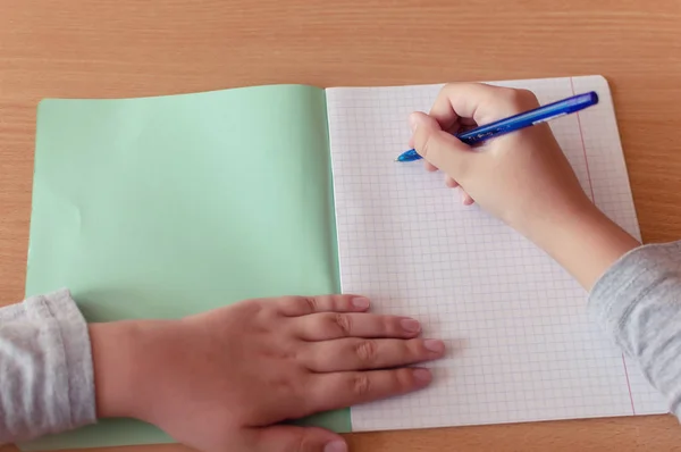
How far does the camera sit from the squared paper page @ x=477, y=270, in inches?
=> about 23.5 in
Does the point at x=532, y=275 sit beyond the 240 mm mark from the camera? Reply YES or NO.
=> YES
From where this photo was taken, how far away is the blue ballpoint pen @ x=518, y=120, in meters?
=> about 0.563 m
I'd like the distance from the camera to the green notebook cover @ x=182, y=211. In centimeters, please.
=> about 60.2 cm
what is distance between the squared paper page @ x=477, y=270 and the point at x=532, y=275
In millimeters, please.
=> about 32 mm
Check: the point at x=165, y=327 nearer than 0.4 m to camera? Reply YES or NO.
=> NO
